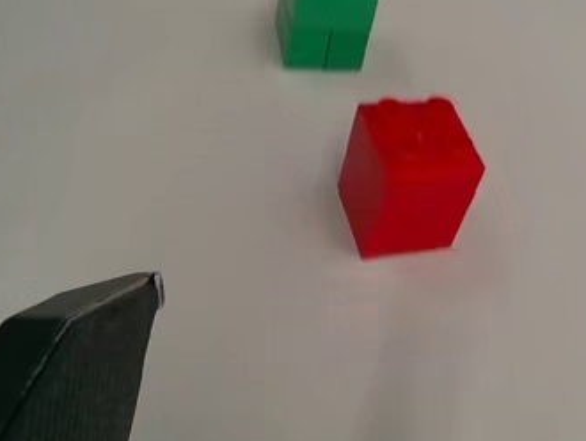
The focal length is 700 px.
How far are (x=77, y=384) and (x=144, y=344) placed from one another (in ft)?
0.073

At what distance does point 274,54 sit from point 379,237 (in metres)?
0.100

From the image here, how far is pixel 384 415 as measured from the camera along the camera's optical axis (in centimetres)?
18.3

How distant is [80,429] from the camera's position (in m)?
0.076

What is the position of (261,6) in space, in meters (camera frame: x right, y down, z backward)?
(-0.012, -0.088, -0.292)

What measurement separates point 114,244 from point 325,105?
0.094 metres

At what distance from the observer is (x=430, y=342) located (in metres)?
0.199

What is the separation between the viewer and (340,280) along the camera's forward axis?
21.0 centimetres

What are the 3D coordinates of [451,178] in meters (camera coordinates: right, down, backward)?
(0.045, -0.012, -0.193)

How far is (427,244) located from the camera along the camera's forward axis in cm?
21.6

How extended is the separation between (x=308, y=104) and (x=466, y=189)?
8.1cm

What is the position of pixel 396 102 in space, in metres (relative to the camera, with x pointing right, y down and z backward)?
(0.031, -0.035, -0.205)

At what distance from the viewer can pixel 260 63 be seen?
0.269m

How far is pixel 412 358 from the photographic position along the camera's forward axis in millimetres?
196

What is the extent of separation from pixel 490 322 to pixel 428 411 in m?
0.037

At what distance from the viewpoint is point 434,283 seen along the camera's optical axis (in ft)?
0.699

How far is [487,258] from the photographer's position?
0.727ft
